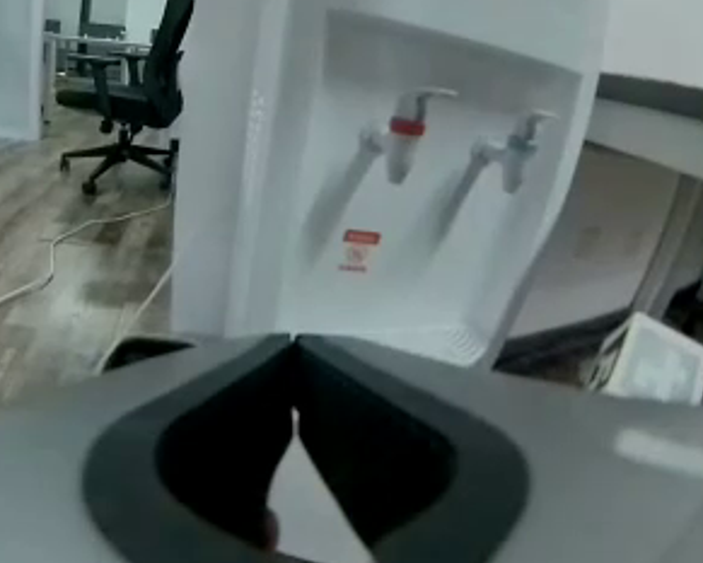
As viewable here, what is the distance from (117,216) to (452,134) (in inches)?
57.19

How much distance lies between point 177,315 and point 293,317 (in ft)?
1.279

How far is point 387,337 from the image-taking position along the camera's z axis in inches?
15.56

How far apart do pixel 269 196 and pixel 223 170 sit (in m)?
0.305

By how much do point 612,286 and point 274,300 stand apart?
1.253m

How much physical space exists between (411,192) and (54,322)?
95.7cm

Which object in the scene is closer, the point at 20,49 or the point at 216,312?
the point at 216,312

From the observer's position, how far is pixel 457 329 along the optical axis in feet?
1.409

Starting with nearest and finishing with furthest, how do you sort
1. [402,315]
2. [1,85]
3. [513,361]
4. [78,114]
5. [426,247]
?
[426,247] < [402,315] < [513,361] < [1,85] < [78,114]

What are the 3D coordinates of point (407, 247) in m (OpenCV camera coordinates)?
(0.052, -0.030, 0.349)

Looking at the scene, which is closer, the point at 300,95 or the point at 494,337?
the point at 300,95

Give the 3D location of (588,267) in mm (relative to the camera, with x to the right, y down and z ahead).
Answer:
(689, -5, 1031)

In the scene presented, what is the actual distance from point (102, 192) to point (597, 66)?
1834 mm

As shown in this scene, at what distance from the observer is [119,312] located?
0.903 metres

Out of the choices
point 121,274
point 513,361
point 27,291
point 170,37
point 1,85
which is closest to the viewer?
point 27,291

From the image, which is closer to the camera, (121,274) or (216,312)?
(216,312)

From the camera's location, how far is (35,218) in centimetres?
110.3

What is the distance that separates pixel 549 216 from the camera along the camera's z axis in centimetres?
34.9

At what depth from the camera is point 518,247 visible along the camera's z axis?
1.225 ft

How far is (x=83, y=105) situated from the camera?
1.208m

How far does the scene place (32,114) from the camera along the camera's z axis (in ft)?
5.512

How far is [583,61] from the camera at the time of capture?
0.848 ft

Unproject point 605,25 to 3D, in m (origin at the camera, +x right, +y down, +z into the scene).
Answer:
(0.240, -0.202, 0.246)
